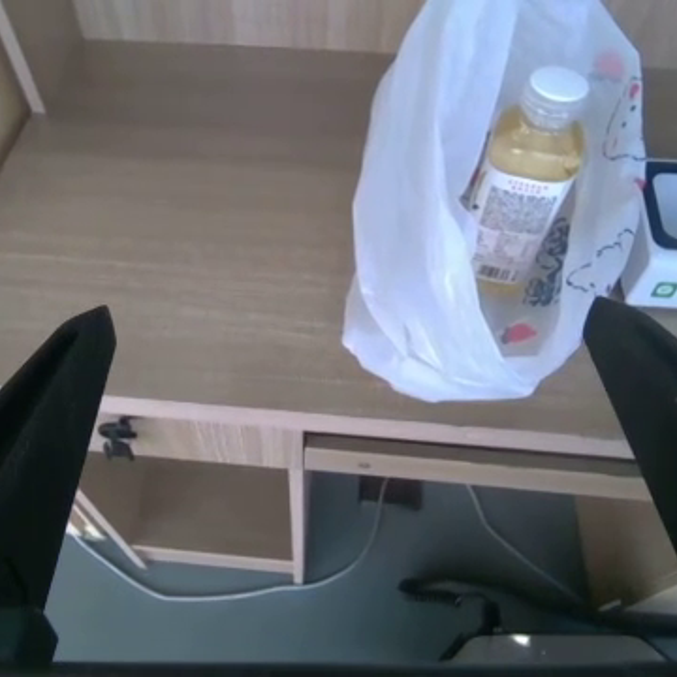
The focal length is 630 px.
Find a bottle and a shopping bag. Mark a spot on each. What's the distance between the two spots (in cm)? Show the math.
Bottle: at (529, 179), depth: about 40.8 cm
Shopping bag: at (412, 281), depth: about 37.1 cm
Offset across the image: about 11.1 cm
Depth offset = 40.8 - 37.1 = 3.7 cm
Straight-line distance = sqrt(offset across the image^2 + depth offset^2) = sqrt(11.1^2 + 3.7^2) = 11.7 cm
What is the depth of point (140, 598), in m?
1.022
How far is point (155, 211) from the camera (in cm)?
55.2
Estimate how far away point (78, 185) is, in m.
0.571
